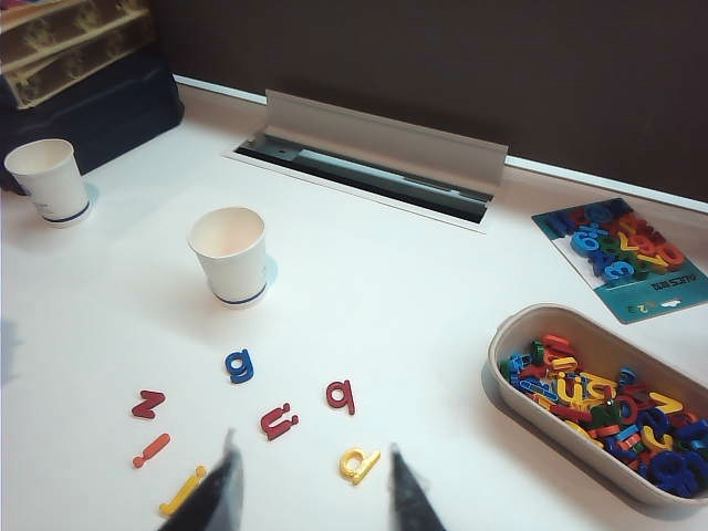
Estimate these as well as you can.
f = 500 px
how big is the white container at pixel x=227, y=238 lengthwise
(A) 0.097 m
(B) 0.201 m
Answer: A
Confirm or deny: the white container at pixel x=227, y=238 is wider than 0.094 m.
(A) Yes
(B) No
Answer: B
